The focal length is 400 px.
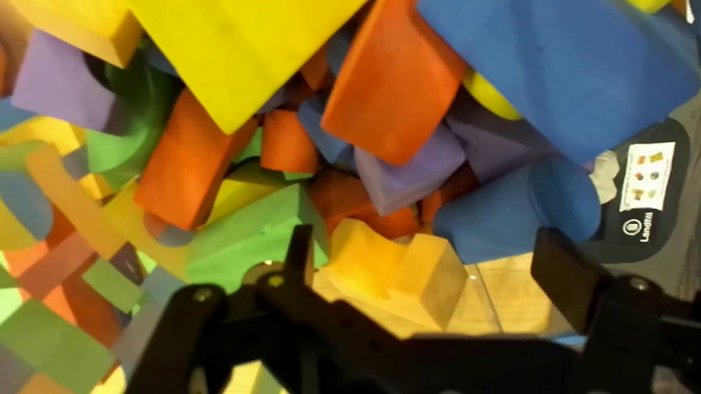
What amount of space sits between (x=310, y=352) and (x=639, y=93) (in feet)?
0.372

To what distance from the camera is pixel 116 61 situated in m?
0.162

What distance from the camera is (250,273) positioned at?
0.224m

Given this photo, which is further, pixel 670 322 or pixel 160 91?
pixel 160 91

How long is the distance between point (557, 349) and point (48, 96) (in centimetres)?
20.9

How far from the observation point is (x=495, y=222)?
7.18 inches

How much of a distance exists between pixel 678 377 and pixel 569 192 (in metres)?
0.074

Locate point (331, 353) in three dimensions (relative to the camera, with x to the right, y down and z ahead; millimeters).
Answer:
(-4, 33, 84)

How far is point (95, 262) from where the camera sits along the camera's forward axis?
0.667 ft

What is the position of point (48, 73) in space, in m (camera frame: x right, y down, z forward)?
(-0.127, -0.053, 0.169)

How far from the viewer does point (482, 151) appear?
18.2 centimetres

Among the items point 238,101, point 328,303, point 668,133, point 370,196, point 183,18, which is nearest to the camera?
point 328,303

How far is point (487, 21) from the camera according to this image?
0.120 meters

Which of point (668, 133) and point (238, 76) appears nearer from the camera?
point (238, 76)

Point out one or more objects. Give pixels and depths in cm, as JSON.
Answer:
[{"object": "blue cylinder", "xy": [509, 210], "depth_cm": 17.4}, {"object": "redder block", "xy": [394, 82], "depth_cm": 13.8}, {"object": "orange block", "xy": [402, 273], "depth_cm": 19.9}, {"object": "green block", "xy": [246, 240], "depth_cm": 21.4}]

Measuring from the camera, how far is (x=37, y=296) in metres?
0.177

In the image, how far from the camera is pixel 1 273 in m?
0.170

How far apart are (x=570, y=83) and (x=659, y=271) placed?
0.847 meters
